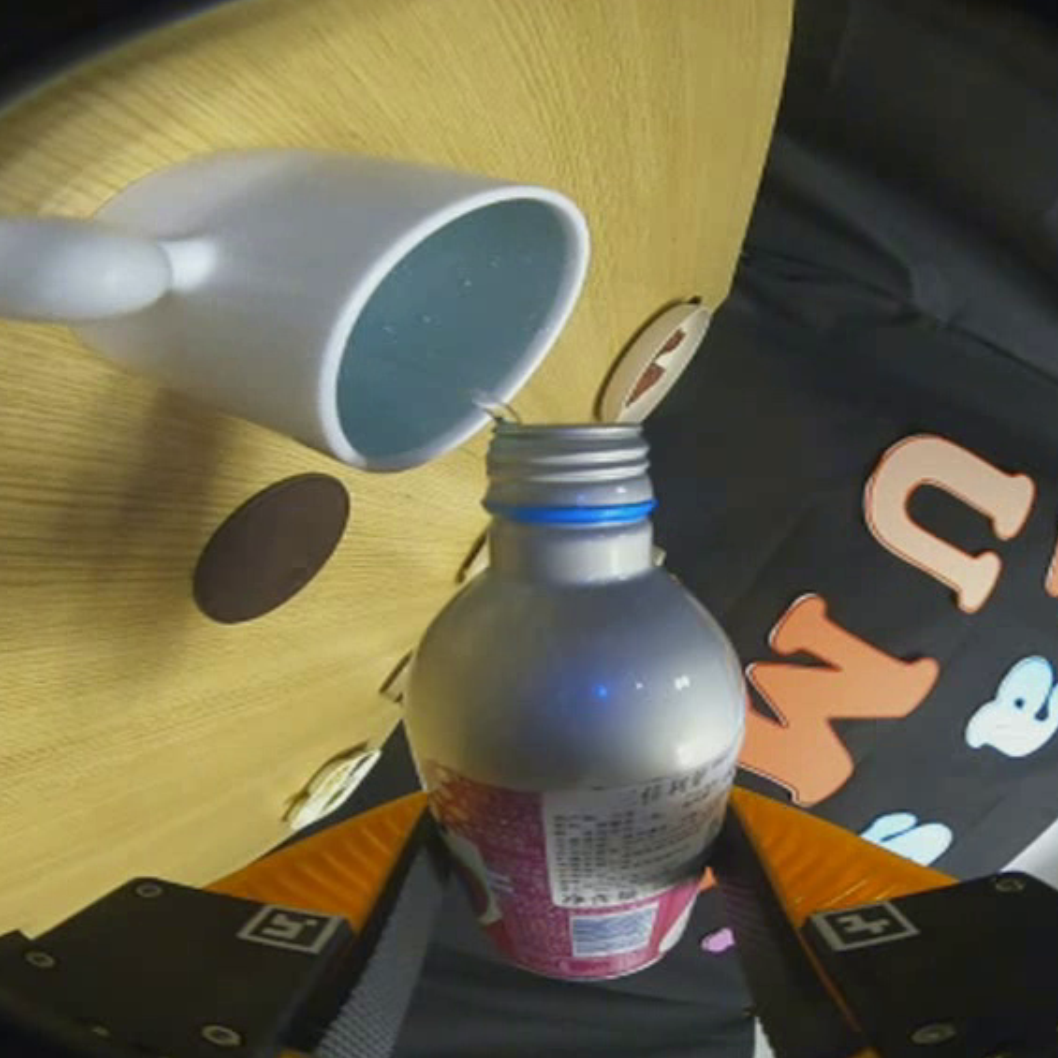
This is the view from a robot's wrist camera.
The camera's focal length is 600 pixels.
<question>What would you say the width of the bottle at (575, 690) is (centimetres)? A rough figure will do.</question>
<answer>Maybe 6 cm.</answer>
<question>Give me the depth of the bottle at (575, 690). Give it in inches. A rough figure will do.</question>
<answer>Estimated at 4 in.</answer>
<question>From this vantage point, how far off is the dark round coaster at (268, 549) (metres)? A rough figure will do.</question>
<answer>0.30 m, roughly.</answer>
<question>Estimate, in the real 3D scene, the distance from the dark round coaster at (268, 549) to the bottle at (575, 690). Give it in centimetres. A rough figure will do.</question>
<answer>Straight line: 26 cm.</answer>
